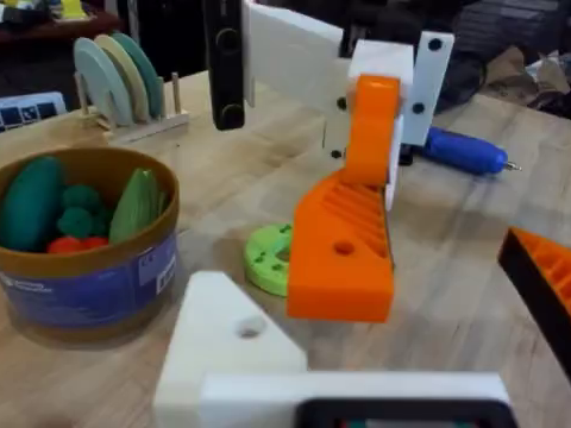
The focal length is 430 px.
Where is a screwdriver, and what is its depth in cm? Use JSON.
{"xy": [463, 151], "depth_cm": 59.8}
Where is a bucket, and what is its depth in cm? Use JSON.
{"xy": [82, 285], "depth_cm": 26.8}
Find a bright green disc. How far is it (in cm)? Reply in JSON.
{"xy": [267, 257], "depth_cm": 39.1}
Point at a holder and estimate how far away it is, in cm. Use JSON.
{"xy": [151, 127], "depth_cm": 58.9}
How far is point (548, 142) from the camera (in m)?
0.74
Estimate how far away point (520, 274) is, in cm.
15.5
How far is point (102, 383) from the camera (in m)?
0.29
